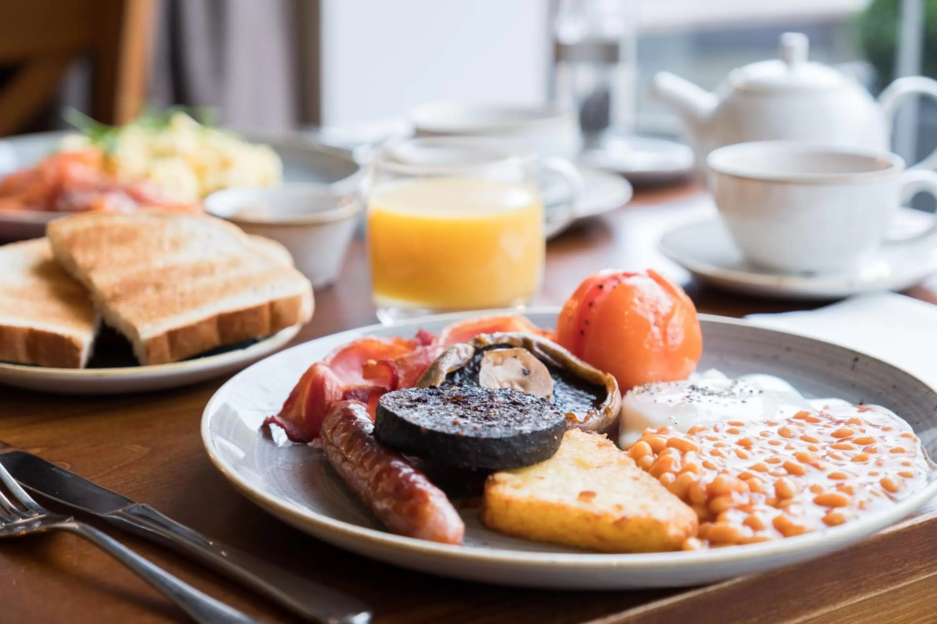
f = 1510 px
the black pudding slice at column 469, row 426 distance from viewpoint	0.510 m
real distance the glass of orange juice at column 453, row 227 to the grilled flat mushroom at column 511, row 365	0.176 m
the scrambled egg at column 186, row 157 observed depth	1.007 m
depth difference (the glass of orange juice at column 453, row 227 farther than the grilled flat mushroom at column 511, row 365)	0.163 m
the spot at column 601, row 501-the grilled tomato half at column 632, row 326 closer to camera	the spot at column 601, row 501
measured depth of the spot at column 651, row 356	0.616 m
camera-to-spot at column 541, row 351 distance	0.585 m
